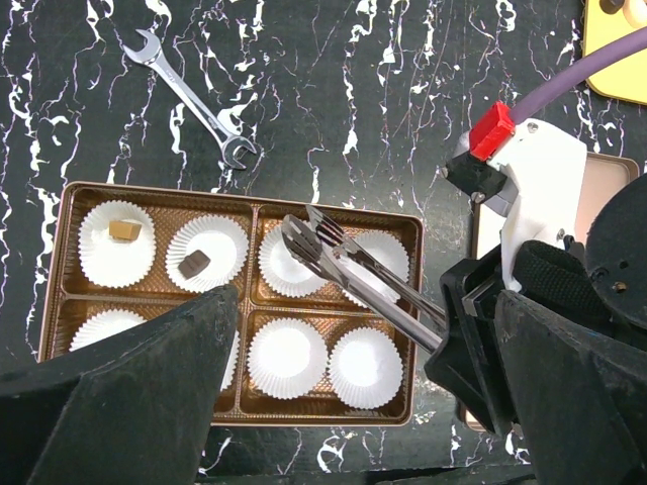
<question>How far should I advance the hand so its fingertips are level with the wrench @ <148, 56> in millimeters? Number only.</question>
<answer>344</answer>
<question>Does the brown compartmented box @ <77, 298> appear on the left or right relative to the tool tip?</question>
<answer>left</answer>
<question>If you want to line up with the wrench, is it a left or a right move?</question>
<answer>left</answer>
